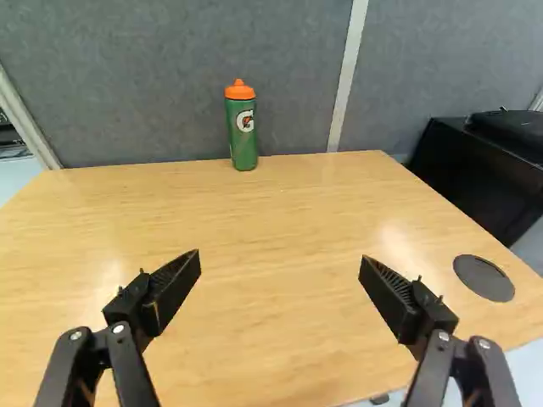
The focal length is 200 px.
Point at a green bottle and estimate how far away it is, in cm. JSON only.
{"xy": [240, 97], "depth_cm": 46.3}
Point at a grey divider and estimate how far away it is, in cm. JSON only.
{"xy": [120, 80], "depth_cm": 49.1}
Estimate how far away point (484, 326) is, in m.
0.278
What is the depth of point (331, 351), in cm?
25.7
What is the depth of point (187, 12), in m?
0.438
